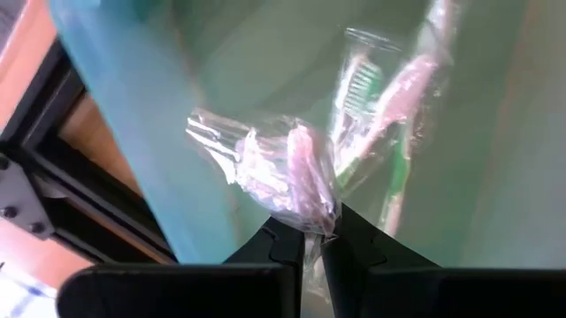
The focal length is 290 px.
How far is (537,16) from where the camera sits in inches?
5.21

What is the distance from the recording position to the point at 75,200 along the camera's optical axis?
7.53 inches

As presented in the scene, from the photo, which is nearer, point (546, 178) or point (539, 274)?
point (539, 274)

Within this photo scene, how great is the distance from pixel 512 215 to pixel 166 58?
240 millimetres

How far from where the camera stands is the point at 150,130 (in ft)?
0.566

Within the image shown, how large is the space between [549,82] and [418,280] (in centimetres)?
17.0

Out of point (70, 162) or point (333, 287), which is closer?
point (333, 287)

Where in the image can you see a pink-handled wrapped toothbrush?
(296, 180)

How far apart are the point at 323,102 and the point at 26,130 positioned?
17.3 centimetres

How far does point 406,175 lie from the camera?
18.2 centimetres

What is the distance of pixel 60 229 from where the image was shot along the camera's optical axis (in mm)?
207

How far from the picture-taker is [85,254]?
8.78 inches

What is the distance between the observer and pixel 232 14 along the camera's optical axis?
0.461ft

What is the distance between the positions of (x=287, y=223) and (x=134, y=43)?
5.13 inches

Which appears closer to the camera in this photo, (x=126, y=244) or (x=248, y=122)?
(x=248, y=122)

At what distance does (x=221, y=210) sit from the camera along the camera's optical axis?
207 millimetres

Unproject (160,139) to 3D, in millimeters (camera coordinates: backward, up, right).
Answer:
(-176, 14, -77)

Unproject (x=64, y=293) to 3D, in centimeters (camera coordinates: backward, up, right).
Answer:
(-3.5, -1.7, -2.8)
